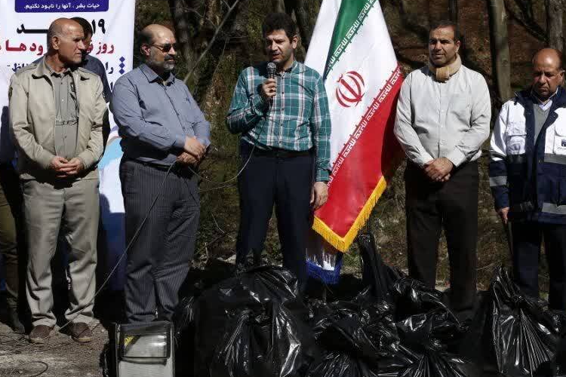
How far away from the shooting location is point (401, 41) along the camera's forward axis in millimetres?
21088

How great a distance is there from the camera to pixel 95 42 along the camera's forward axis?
8.07m

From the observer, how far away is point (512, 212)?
6.37 metres

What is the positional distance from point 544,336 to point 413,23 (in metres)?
17.4

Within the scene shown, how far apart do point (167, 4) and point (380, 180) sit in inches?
490

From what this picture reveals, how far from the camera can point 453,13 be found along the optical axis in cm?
1677

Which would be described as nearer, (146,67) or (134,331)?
(134,331)

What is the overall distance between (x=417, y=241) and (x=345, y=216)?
66 centimetres

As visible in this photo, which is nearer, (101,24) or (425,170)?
(425,170)

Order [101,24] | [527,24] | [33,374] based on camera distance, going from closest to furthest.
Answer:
1. [33,374]
2. [101,24]
3. [527,24]

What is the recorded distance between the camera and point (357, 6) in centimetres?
713

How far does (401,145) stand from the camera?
654 centimetres

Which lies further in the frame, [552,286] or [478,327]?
[552,286]

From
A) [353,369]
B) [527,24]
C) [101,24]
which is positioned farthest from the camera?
[527,24]

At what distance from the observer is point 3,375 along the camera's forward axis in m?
5.84

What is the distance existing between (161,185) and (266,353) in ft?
5.91

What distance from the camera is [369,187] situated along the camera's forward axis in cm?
691

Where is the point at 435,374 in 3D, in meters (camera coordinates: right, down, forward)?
(0.72, 0.88, 4.60)

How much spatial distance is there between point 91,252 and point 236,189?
4762mm

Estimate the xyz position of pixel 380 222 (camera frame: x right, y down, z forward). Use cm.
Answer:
(110, 38, 1089)

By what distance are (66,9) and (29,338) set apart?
2.88 meters

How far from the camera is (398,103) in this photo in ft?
21.4

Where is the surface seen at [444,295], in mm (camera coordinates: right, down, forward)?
(1010, 674, 6084)
